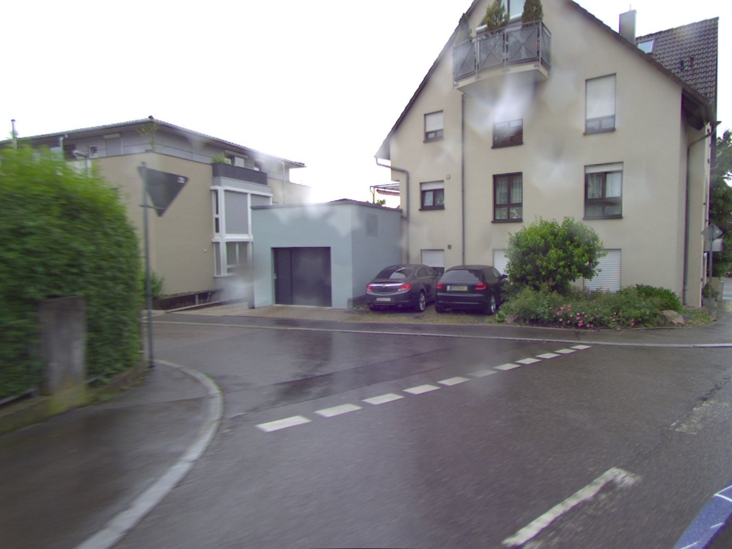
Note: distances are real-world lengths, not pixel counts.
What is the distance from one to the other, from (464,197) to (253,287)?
8970 millimetres

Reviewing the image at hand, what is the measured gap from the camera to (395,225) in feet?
62.9

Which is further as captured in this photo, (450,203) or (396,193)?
(396,193)

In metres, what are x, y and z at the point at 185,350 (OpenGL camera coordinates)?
(-3.72, -1.49, -9.33)

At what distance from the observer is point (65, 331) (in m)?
4.58

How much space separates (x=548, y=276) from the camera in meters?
13.2

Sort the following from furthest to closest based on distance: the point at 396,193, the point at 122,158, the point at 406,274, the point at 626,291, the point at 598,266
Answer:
the point at 396,193 → the point at 122,158 → the point at 598,266 → the point at 406,274 → the point at 626,291

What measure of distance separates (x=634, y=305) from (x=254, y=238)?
12574 mm

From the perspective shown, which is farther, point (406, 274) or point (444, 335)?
point (406, 274)

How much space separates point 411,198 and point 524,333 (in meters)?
10.4

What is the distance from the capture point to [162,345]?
1018cm

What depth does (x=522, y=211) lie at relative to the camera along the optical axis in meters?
17.0

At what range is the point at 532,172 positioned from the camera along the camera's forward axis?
1643 centimetres

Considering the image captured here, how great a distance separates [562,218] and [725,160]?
66.2 feet

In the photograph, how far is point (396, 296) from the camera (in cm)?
1396

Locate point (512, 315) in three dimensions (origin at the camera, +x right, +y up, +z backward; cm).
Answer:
(388, -106, -1208)

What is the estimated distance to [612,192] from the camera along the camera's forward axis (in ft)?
50.2

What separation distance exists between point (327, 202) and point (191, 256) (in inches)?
414

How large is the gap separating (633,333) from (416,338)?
16.0 ft

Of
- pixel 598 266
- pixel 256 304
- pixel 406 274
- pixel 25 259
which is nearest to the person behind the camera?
pixel 25 259

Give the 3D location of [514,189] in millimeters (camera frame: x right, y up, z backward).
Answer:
(5686, 3133, -17425)

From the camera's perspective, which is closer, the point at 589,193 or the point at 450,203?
the point at 589,193

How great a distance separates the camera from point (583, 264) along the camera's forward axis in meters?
12.7
